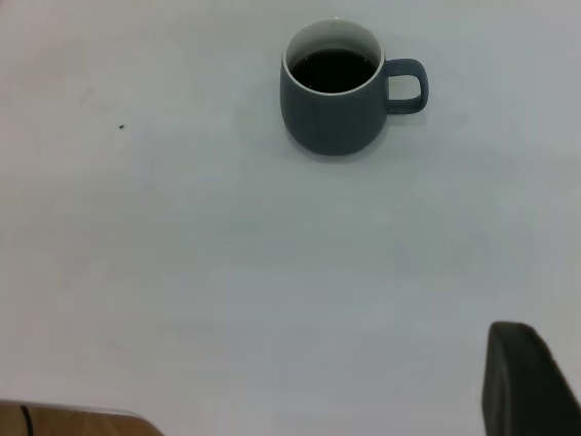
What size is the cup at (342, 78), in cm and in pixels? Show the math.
Actual size ≈ 11.3 cm
Endpoints: (307, 24), (378, 134)
Apparent size = √((378 - 307)² + (134 - 24)²) = 131 px
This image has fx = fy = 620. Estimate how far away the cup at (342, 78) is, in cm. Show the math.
Distance from the camera = focal length × actual size / apparent size = 620 × 11.3 / 131 = 53.5 cm
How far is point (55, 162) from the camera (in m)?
0.565
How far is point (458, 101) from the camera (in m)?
0.599
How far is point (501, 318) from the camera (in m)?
0.496
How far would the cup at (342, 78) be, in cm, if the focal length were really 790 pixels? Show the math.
Distance from the camera = focal length × actual size / apparent size = 790 × 11.3 / 131 = 68.1 cm
